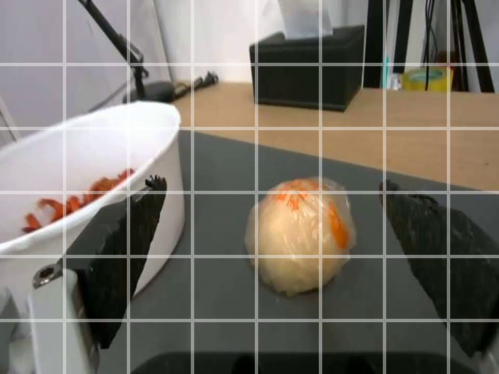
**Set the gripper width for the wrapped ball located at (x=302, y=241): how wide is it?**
9.8 cm

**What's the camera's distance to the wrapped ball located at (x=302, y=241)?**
19.8 cm

